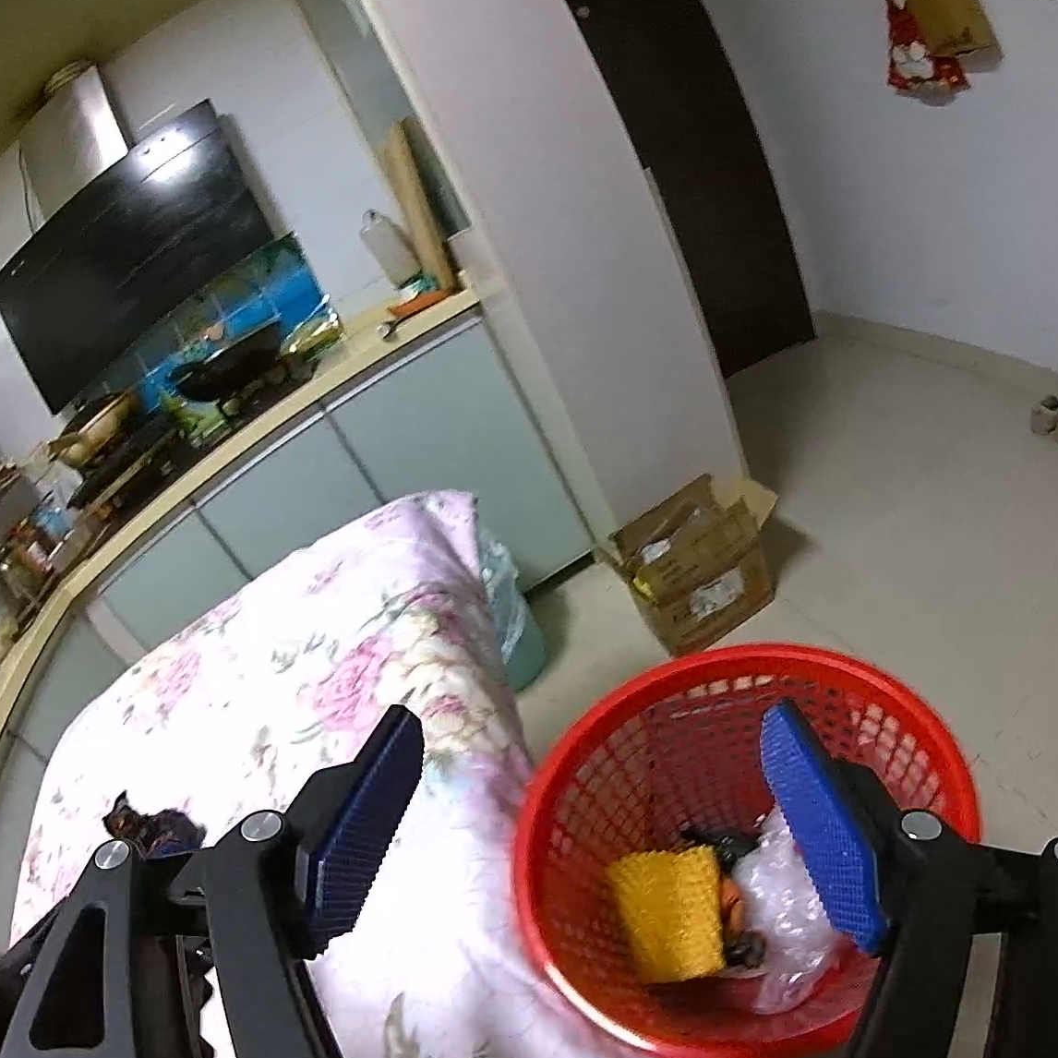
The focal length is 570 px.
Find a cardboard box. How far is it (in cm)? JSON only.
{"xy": [691, 561], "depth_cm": 105.0}
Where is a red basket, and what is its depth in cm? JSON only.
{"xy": [661, 753], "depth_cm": 30.6}
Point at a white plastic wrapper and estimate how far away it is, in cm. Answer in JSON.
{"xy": [784, 907], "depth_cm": 26.5}
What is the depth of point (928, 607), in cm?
100.2
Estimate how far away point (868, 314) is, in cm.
185.7
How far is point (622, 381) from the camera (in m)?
0.994
